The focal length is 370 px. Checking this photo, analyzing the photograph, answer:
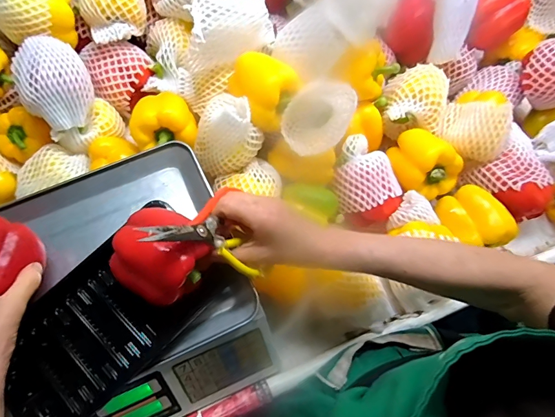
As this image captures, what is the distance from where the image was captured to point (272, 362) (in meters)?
0.465

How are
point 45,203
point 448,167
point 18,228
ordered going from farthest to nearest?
point 448,167 > point 45,203 > point 18,228

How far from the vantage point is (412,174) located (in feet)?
1.786

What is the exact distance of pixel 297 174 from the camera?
55.0cm

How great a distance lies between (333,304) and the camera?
1.538 ft

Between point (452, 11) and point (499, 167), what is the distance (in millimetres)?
226

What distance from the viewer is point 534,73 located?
23.04 inches

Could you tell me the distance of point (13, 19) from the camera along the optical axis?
472mm

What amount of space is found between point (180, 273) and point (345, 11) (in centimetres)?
43.8

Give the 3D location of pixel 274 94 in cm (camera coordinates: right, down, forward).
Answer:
(-0.6, -14.3, 48.3)

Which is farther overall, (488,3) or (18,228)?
(488,3)

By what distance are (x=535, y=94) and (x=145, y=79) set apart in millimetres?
581

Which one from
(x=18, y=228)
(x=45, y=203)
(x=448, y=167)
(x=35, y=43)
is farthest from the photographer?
(x=448, y=167)

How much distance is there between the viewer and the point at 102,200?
439 millimetres

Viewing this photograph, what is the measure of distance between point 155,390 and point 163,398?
0.067 feet

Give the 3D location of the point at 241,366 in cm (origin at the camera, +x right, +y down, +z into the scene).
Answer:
(-4.6, 19.6, 44.9)

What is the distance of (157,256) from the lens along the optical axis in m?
0.331

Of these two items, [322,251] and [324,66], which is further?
[324,66]

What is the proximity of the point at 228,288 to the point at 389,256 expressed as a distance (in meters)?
0.177

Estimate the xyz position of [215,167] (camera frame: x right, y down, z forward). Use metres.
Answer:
(-0.089, -0.056, 0.527)

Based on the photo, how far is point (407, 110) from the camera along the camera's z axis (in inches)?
21.67

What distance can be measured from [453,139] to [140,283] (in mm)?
469

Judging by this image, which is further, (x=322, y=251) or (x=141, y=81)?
(x=141, y=81)
